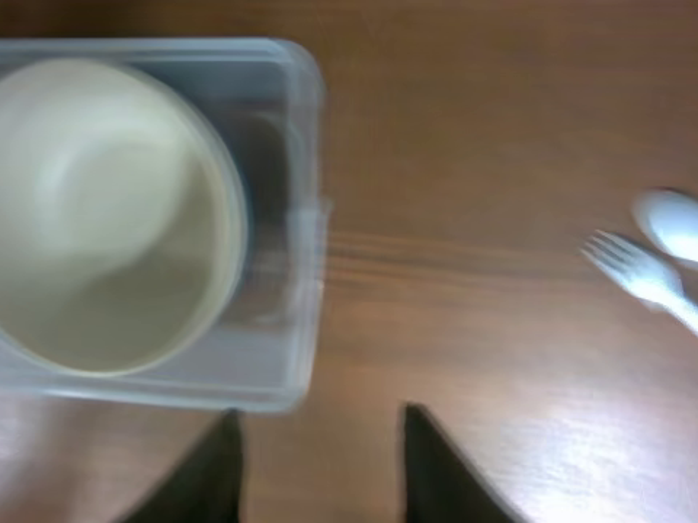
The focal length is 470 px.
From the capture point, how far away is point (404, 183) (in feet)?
1.046

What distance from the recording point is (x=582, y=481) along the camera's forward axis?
34.5cm

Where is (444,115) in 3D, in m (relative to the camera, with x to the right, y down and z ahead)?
(0.061, -0.095, 0.311)

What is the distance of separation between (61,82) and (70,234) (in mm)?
110

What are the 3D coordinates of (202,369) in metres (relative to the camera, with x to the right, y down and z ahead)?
(-0.111, 0.082, 0.349)

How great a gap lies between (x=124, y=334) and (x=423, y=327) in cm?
19.6

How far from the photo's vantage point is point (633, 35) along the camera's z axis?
29.7 cm

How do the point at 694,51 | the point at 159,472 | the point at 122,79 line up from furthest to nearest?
the point at 159,472 > the point at 694,51 > the point at 122,79

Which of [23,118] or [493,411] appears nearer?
[23,118]

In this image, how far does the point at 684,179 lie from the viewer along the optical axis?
309mm

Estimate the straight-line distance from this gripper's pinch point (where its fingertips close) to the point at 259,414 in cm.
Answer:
27.8

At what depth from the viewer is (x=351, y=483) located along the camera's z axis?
35.7 centimetres

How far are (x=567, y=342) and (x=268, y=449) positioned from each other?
229mm

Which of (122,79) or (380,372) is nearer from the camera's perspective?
(122,79)

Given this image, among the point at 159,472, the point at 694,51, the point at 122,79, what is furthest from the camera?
the point at 159,472

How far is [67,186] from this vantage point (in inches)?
11.69

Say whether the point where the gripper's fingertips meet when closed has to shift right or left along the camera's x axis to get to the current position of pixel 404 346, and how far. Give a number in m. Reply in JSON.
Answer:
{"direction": "right", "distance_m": 0.047}

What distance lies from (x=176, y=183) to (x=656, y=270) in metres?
0.322

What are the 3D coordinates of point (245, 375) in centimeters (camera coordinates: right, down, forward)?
(-7.8, 8.5, 34.8)

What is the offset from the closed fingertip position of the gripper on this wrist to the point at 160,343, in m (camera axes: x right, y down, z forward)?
(-0.098, 0.012, 0.163)

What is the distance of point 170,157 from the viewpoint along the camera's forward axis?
0.305m

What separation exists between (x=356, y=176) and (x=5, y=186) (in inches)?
8.57

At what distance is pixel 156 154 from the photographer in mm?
301

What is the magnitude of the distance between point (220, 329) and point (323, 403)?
94 millimetres

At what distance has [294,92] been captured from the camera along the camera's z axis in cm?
31.2

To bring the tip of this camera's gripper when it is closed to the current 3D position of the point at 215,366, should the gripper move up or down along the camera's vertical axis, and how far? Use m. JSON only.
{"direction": "down", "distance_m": 0.045}
